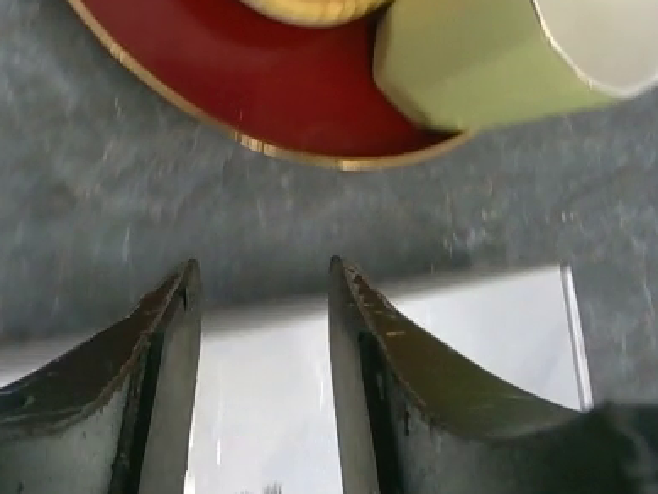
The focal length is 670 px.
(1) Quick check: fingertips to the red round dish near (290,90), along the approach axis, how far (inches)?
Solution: The red round dish near (290,90) is 5.9 inches ahead.
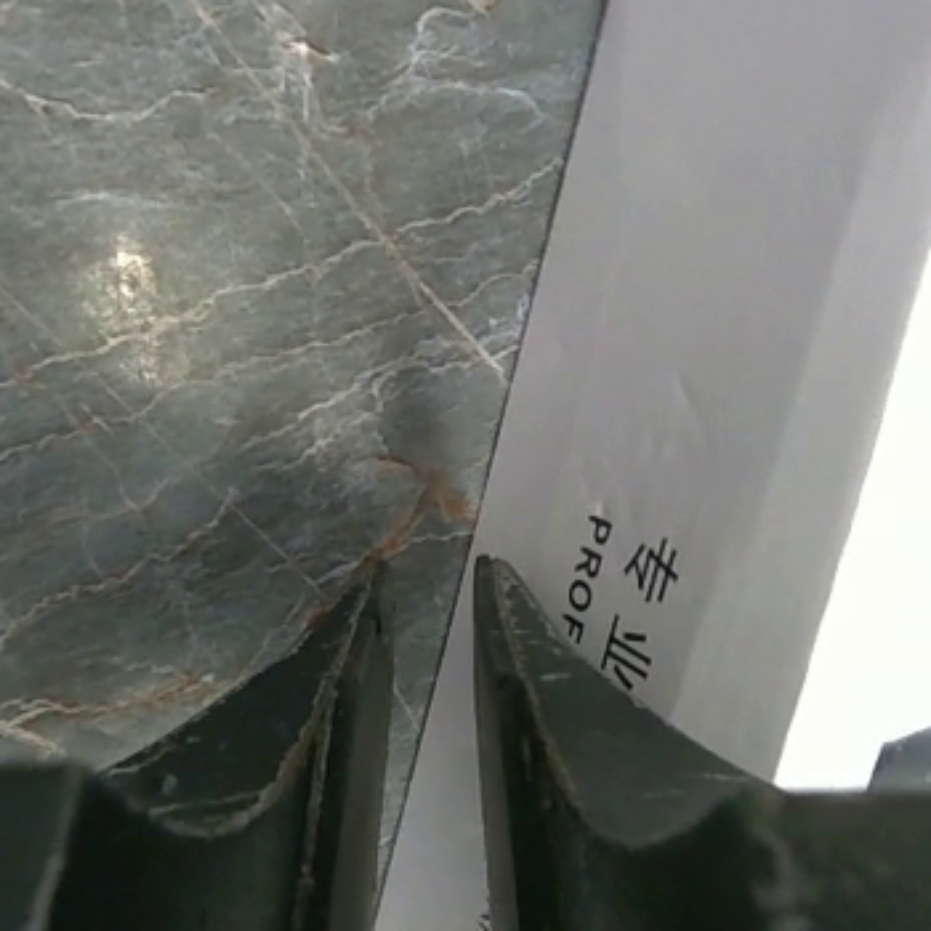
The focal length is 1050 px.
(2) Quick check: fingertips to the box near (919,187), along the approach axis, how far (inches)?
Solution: The box near (919,187) is 0.3 inches ahead.
